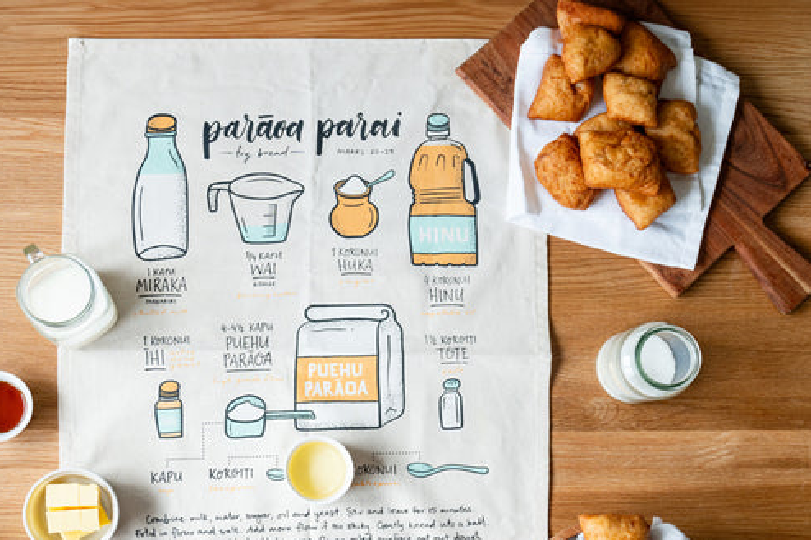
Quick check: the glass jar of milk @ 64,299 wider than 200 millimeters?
No
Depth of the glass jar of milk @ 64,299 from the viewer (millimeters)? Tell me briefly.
The glass jar of milk @ 64,299 is at a depth of 902 millimeters.
